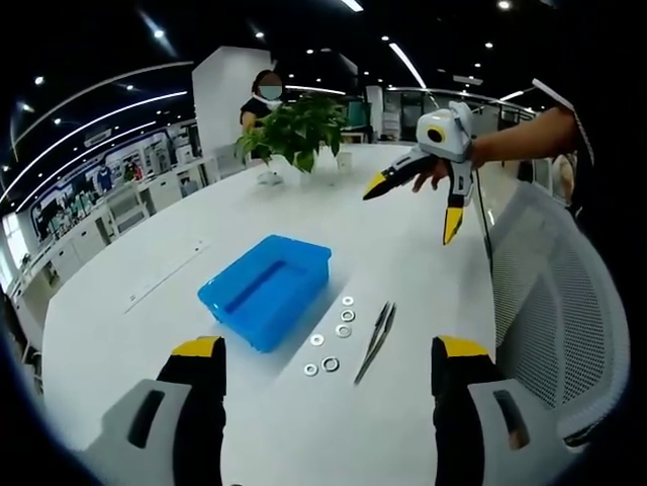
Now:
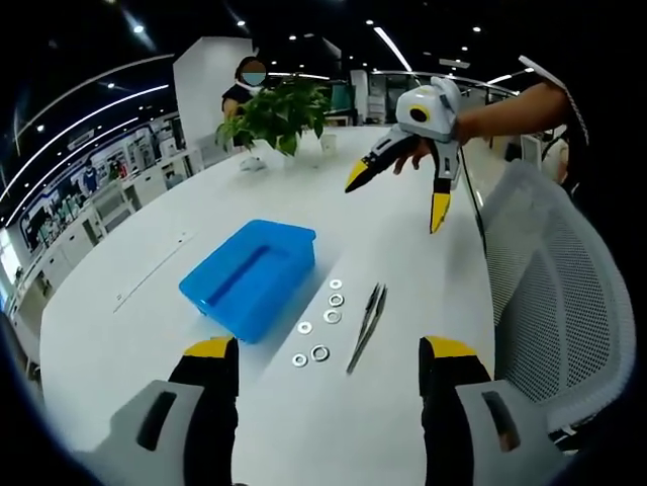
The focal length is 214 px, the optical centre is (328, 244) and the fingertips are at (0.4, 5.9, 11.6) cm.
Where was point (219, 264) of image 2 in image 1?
[238, 275]
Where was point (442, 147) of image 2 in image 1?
[457, 166]
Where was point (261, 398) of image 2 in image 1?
[270, 404]
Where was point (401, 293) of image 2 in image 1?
[410, 310]
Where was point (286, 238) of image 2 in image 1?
[302, 255]
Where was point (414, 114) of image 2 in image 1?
[431, 135]
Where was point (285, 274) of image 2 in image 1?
[300, 290]
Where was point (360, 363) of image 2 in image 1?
[367, 374]
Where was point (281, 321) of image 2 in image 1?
[294, 333]
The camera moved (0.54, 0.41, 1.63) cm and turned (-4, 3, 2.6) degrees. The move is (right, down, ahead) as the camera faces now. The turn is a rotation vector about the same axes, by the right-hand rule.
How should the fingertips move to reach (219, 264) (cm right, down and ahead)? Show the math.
Match in image 1: (238, 275)
Lens distortion: small
Without the rotation = (238, 275) rotated by (4, -3, -2.6) degrees = (227, 265)
Parallax in x = 227 - 219 = 8 px, too small to triangulate
Depth by eye ≈ 27.9 cm
Right of the camera ≈ -15.6 cm
Down from the camera ≈ 3.0 cm
From the fingertips = (right, down, depth) - fingertips = (-15.6, 3.0, 27.9) - (0.4, 5.9, 11.6) = (-16.0, -2.9, 16.3) cm
Between the fingers? no
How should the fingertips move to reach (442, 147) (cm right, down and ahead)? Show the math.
Match in image 1: (457, 166)
Lens distortion: too large to triangulate
Depth by eye ≈ 23.7 cm
Right of the camera ≈ 15.3 cm
Down from the camera ≈ -13.0 cm
From the fingertips = (right, down, depth) - fingertips = (15.3, -13.0, 23.7) - (0.4, 5.9, 11.6) = (14.9, -18.9, 12.1) cm
Between the fingers? no
